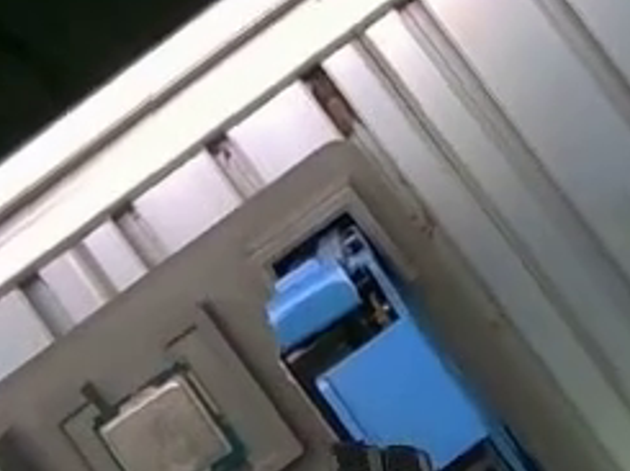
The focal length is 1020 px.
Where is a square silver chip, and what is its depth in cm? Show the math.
Pixel: (165, 438)
Opposite edges: (122, 469), (209, 410)
Size in the image = √((209 − 122)² + (469 − 410)²) = 105 px
Actual size ≈ 3.4 cm
Depth = focal length × actual size ÷ size in the image = 1020 × 3.4 ÷ 105 = 33.0 cm
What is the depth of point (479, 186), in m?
0.346
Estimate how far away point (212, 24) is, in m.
0.347
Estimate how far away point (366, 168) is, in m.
0.339
